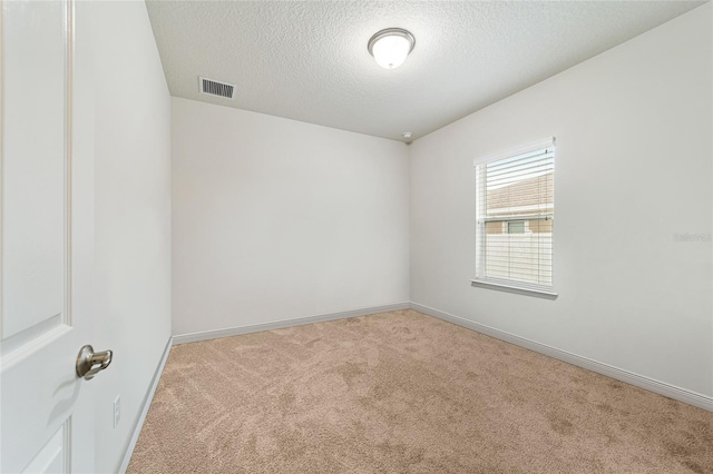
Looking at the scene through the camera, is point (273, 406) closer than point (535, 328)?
Yes

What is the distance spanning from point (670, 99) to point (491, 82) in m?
1.34

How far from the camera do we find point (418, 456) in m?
1.56

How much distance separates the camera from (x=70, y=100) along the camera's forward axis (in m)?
0.62

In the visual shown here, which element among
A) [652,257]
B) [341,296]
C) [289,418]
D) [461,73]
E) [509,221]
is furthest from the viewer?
[341,296]

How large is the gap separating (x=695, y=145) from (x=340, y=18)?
103 inches

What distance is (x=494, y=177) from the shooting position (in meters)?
3.42

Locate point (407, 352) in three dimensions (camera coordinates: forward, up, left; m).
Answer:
(2.95, -1.18, -0.52)

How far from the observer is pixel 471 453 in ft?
5.20

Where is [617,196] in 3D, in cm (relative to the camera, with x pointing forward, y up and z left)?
(238, 33, -215)

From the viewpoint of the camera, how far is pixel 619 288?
7.80 ft

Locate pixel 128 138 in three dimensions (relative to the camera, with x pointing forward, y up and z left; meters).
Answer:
(1.57, 0.53, 1.23)

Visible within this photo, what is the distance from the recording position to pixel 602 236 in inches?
97.4

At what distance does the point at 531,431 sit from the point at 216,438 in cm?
188

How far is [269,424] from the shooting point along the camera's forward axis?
1.82m

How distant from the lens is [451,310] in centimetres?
392

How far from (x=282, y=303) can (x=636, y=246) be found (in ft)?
11.7

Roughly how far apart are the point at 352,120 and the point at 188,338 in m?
3.30

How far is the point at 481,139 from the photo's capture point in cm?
349

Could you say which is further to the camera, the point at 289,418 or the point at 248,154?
the point at 248,154

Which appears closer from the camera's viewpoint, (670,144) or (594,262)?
(670,144)

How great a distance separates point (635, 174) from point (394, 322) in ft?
9.52

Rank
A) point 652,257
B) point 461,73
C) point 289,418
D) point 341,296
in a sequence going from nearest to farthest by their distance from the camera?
point 289,418 → point 652,257 → point 461,73 → point 341,296
